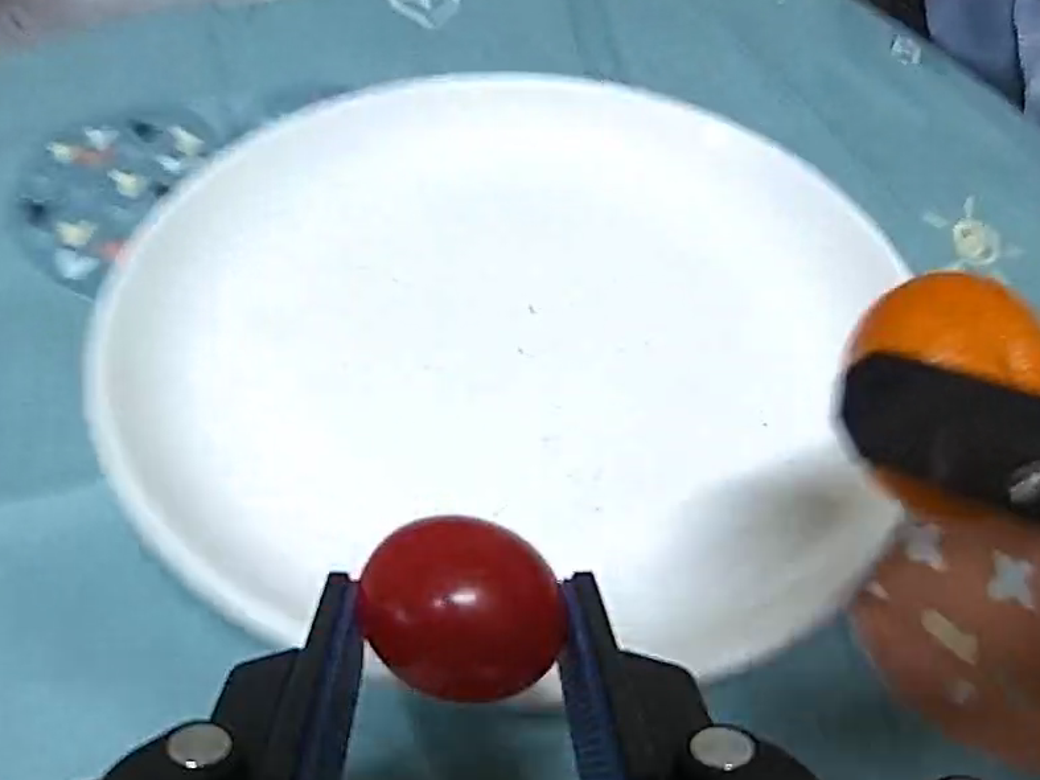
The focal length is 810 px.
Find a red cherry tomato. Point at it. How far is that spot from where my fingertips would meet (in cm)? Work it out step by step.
Where the fingertips would meet: at (454, 599), depth ≈ 13.1 cm
Red cherry tomato: at (459, 607), depth ≈ 11.5 cm
Forward = object depth - fingertip depth = 11.5 - 13.1 = -1.6 cm
Right of the fingertips ≈ 0.1 cm
Down from the fingertips ≈ -0.3 cm
Total distance = √(forward² + right² + down²) = √((-1.6)² + 0.1² + (-0.3)²) = 1.6 cm
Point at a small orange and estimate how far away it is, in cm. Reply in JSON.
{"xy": [958, 320], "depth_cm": 12.1}
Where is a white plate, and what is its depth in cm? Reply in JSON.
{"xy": [570, 315], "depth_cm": 26.8}
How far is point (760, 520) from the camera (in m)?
0.211
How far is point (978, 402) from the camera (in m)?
0.098
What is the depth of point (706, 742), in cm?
7.9
